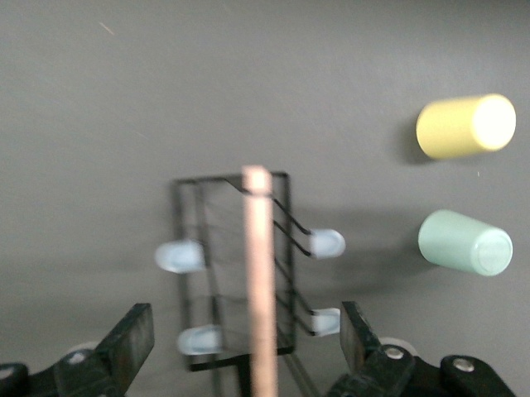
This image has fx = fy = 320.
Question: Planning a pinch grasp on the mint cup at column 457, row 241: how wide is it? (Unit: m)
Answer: Somewhere near 0.066 meters.

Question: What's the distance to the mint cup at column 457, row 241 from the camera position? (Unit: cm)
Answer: Estimated at 38.8 centimeters.

